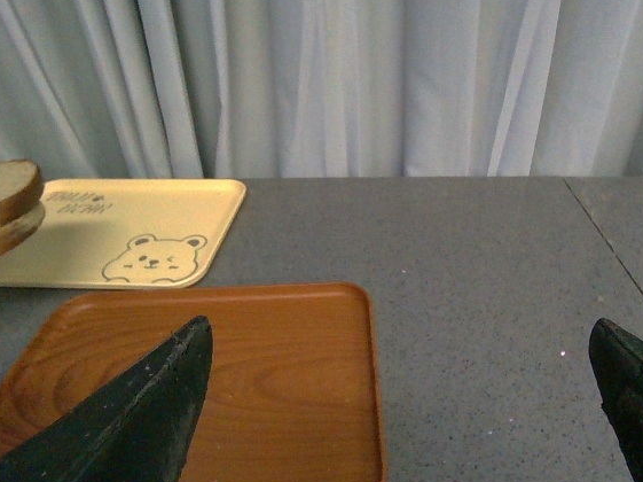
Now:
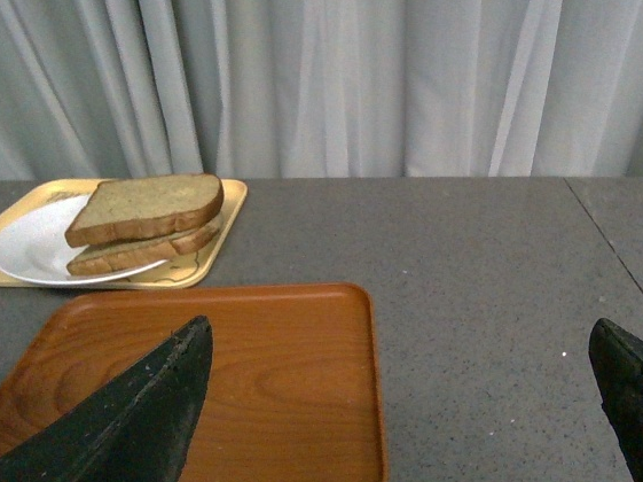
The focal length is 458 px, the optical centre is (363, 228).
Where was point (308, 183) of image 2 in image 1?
[308, 182]
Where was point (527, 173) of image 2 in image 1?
[526, 173]
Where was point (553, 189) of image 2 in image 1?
[551, 189]
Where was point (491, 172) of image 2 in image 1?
[490, 172]
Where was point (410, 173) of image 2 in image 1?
[409, 173]
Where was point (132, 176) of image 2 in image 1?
[131, 175]
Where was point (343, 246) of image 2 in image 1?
[342, 245]
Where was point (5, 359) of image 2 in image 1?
[4, 359]
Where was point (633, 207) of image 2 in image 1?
[632, 206]
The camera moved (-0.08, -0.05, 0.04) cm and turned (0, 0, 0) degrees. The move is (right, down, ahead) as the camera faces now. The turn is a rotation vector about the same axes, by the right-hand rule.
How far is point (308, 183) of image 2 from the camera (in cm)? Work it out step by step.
Same point in image 1: (308, 182)
Lens distortion: small
Corrected for the turn = (308, 182) rotated by (0, 0, 0) degrees = (308, 182)
Shift in y = 182 − 183 = -1 px, too small to triangulate
Estimated depth ≈ 67.9 cm
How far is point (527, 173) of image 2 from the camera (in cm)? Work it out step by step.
Same point in image 1: (526, 173)
Lens distortion: small
Corrected for the turn = (526, 173) rotated by (0, 0, 0) degrees = (526, 173)
Shift in x = 526 − 527 = -1 px, too small to triangulate
Estimated depth ≈ 67.1 cm
